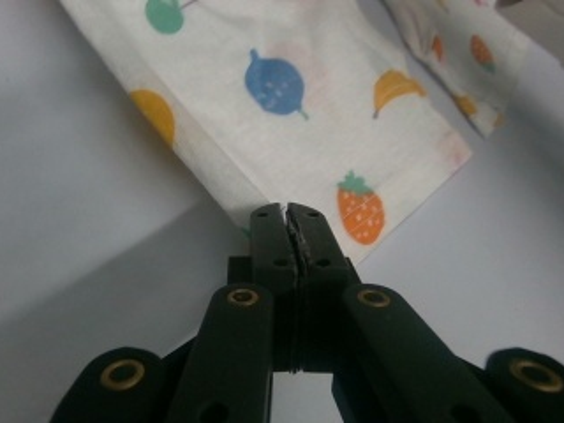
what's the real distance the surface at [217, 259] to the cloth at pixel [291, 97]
around 7.6 cm
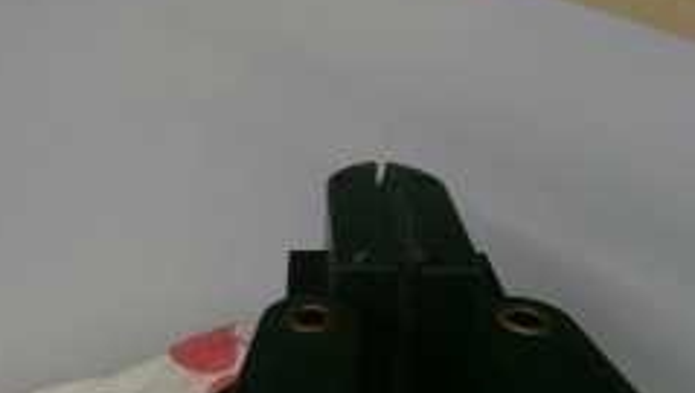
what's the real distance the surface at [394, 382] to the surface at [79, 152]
around 15.5 cm
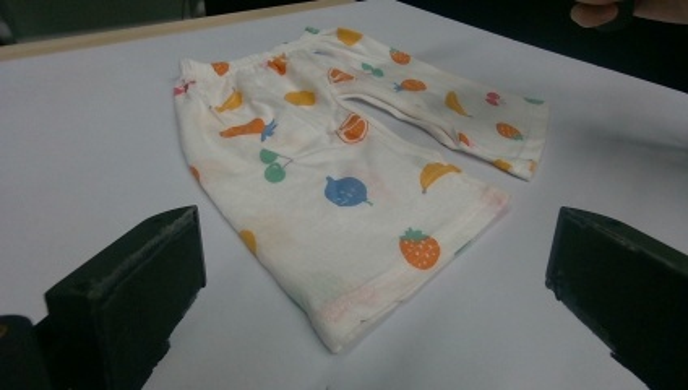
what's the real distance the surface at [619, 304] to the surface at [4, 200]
around 27.0 cm
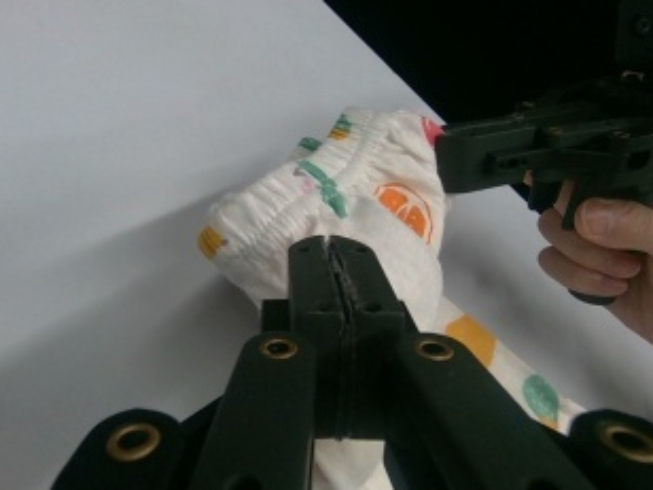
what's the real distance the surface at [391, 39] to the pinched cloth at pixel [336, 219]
around 41.1 cm
